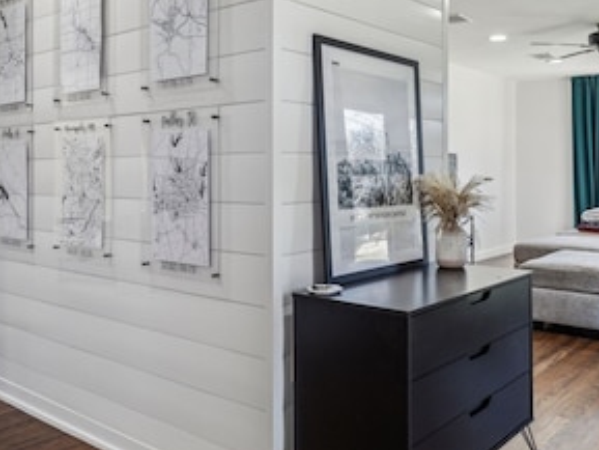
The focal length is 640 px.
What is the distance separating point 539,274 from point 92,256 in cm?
323

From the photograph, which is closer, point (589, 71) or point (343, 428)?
point (343, 428)

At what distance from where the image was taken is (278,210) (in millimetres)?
2141

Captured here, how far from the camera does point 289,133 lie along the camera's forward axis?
7.11 feet

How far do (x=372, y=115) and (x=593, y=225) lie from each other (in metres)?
4.96

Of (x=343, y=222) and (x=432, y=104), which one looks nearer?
(x=343, y=222)

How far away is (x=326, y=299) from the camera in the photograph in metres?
2.05

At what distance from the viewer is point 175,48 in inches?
95.1

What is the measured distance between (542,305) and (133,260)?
3201mm

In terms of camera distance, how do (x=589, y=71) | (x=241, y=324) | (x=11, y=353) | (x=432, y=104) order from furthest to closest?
(x=589, y=71) → (x=11, y=353) → (x=432, y=104) → (x=241, y=324)

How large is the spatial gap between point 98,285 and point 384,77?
151 centimetres

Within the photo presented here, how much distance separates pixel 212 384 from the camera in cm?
242

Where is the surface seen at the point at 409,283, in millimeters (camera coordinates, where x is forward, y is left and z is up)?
(2307, -399, -202)

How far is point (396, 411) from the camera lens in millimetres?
1900

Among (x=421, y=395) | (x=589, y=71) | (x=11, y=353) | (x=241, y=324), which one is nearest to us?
(x=421, y=395)

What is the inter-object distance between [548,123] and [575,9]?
3867 mm

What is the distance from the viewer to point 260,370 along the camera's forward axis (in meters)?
2.24

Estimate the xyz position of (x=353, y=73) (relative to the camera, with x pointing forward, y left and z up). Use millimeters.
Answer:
(2363, -206, 571)

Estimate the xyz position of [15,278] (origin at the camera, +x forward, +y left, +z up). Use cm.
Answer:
(344, 142, -26)

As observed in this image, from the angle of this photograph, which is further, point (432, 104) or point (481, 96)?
point (481, 96)

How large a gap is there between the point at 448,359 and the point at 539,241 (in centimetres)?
383

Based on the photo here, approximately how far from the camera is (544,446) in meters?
2.82

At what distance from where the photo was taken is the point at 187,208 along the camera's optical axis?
2433mm
